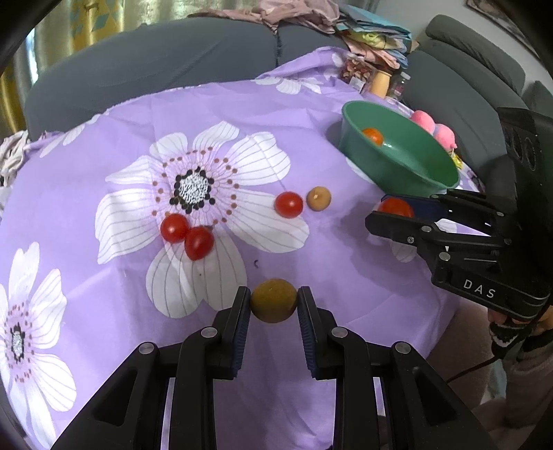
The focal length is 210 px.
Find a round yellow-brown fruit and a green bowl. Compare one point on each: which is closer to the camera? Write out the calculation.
Round yellow-brown fruit: pixel (272, 306), depth ≈ 10.6 cm
Green bowl: pixel (429, 172), depth ≈ 29.0 cm
Compare the depths: 10.6 < 29.0
Closer: round yellow-brown fruit
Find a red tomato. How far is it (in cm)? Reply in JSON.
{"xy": [396, 207], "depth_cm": 13.8}
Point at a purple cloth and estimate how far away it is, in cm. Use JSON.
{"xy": [345, 262], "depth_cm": 19.7}
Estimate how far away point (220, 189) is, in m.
0.216
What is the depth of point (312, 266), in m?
0.193
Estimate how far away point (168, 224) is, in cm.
17.3
